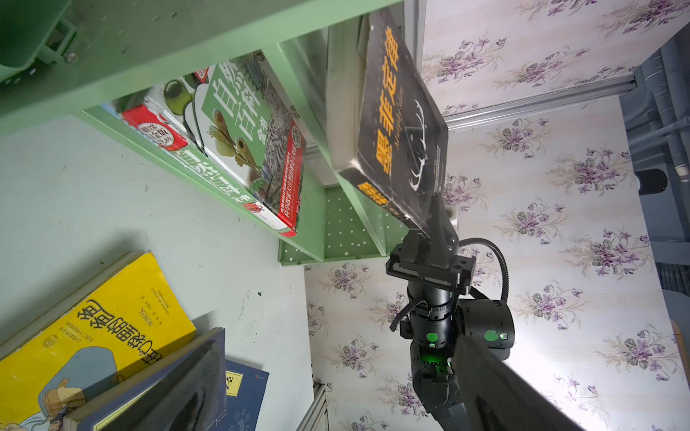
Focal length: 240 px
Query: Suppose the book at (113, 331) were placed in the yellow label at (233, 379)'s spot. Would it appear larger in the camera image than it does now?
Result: No.
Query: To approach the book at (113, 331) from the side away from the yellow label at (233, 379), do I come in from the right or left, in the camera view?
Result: Left.
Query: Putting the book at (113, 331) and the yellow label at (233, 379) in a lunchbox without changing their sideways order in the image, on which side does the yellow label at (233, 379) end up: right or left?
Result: Right.
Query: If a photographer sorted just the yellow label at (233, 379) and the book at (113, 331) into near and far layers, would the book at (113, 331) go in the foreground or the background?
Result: The foreground.
